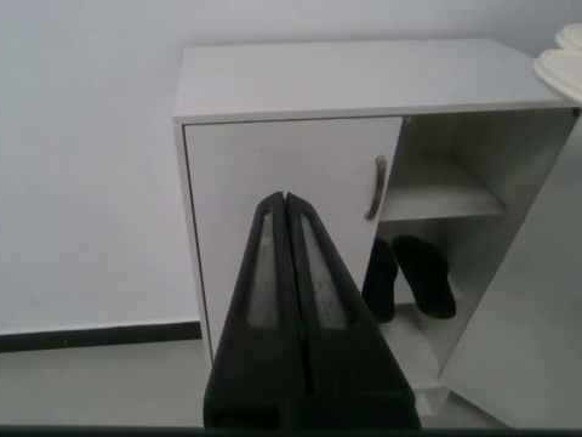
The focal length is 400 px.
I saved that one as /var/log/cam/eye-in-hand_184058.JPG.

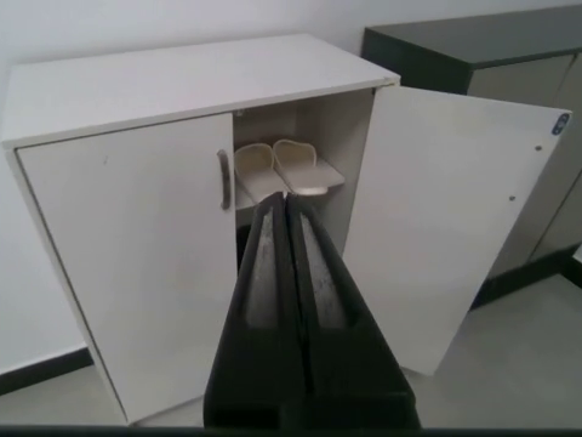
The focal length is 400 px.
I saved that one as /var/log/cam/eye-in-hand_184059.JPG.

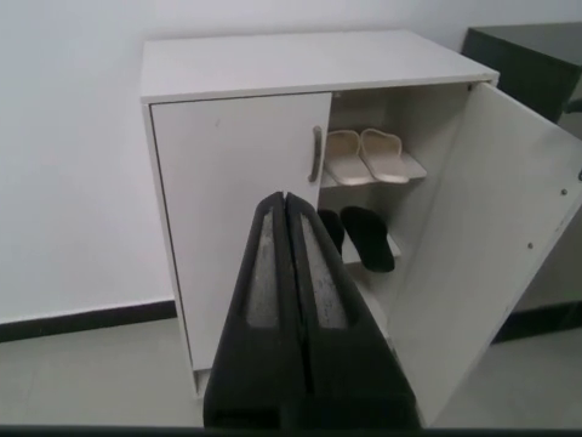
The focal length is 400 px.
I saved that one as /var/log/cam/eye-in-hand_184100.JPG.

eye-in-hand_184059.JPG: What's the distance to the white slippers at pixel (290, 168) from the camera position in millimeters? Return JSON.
{"estimate_mm": 758}
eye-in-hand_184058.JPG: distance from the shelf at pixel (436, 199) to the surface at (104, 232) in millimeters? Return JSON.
{"estimate_mm": 666}
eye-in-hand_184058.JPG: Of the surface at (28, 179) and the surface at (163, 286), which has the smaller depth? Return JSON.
{"estimate": "surface at (28, 179)"}
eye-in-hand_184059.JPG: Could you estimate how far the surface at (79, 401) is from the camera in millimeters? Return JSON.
{"estimate_mm": 955}
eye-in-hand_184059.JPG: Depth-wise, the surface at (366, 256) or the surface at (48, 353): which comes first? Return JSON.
{"estimate": "surface at (366, 256)"}
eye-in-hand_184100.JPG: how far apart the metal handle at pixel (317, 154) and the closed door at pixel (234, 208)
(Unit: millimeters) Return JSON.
{"estimate_mm": 151}
